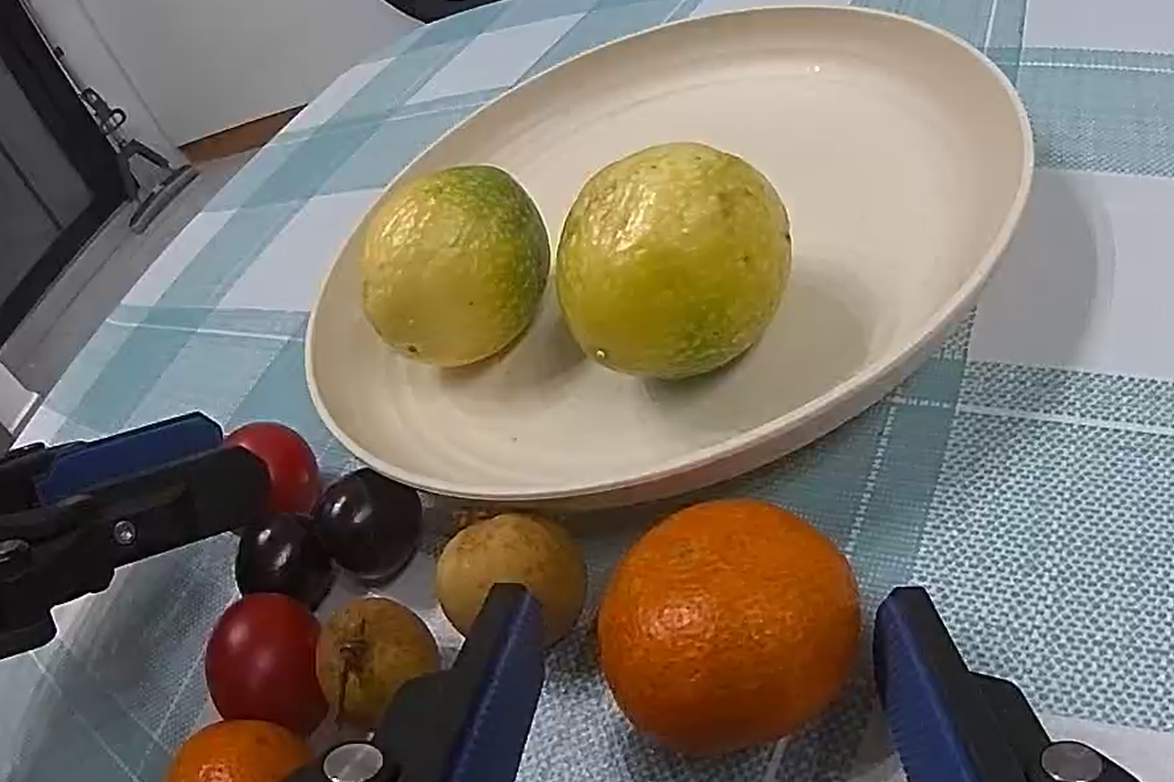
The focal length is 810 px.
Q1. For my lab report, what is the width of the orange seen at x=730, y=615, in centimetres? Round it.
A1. about 4 centimetres

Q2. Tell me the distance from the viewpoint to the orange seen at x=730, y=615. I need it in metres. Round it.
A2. about 0.11 metres

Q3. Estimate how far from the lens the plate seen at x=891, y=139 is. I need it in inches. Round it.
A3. about 8 inches

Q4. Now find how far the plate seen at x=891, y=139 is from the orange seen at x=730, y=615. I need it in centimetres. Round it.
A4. about 16 centimetres

